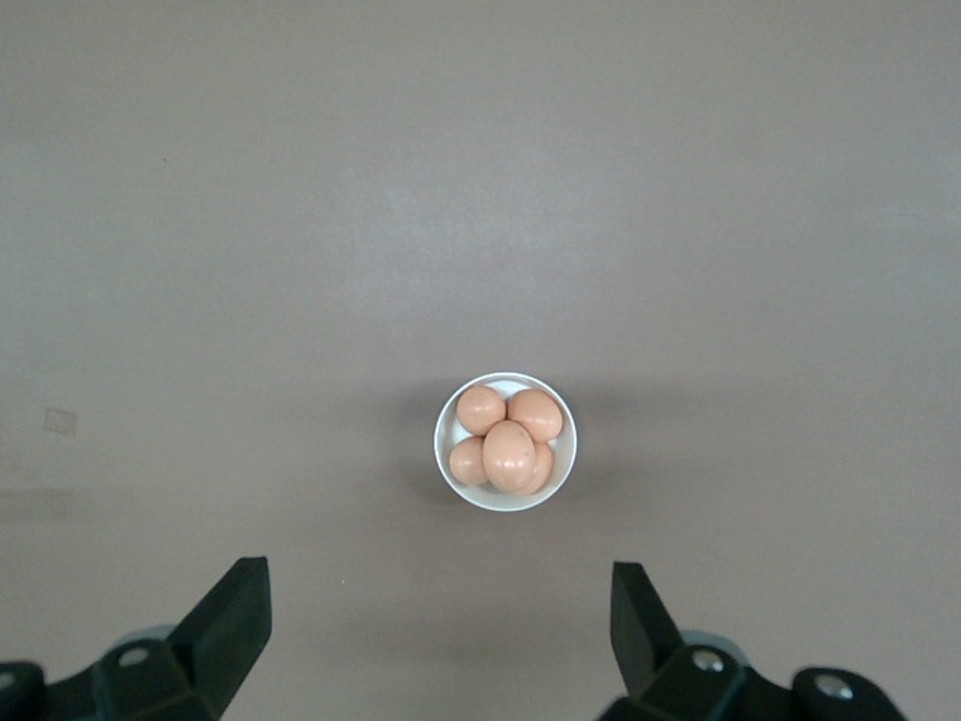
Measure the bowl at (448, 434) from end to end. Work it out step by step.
True span ≈ 12.1 cm
Opposite edges: (434, 442), (575, 442)
Apparent span = 575 - 434 = 141 px
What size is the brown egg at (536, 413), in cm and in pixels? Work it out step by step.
True span ≈ 4.8 cm
Opposite edges: (516, 395), (558, 433)
Apparent span = sqrt((558 - 516)^2 + (433 - 395)^2) = 57 px
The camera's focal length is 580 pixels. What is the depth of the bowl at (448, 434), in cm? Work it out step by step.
Distance from the camera = focal length * true span / apparent span = 580 * 12.1 / 141 = 49.8 cm
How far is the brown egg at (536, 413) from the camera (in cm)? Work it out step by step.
Distance from the camera = focal length * true span / apparent span = 580 * 4.8 / 57 = 48.8 cm
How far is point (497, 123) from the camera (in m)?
0.509
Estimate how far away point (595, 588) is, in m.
0.552
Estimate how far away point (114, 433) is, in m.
0.539
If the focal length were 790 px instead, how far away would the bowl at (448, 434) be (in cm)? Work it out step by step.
Distance from the camera = focal length * true span / apparent span = 790 * 12.1 / 141 = 67.8 cm
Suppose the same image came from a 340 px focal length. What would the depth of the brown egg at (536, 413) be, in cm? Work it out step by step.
Distance from the camera = focal length * true span / apparent span = 340 * 4.8 / 57 = 28.6 cm
